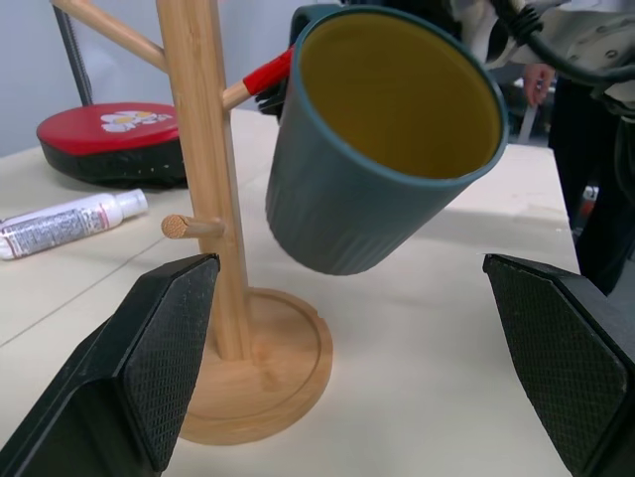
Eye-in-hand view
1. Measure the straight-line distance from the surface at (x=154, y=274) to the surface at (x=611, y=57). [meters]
0.277
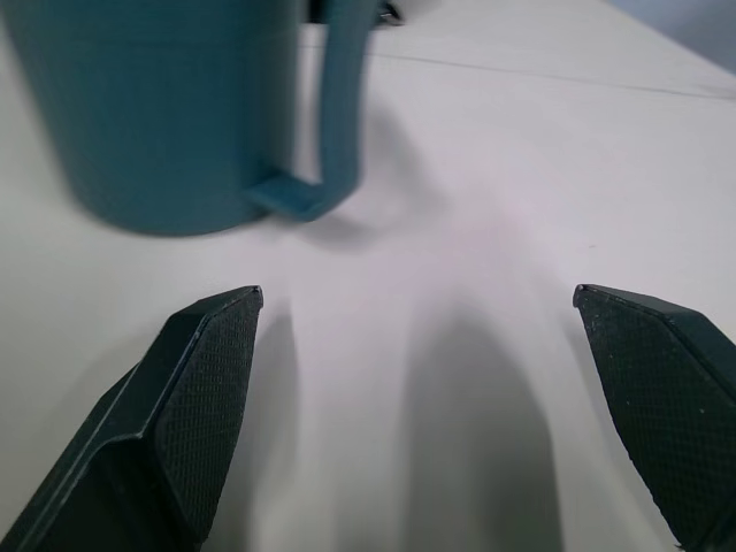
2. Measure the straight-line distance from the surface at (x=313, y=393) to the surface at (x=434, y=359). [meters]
0.032
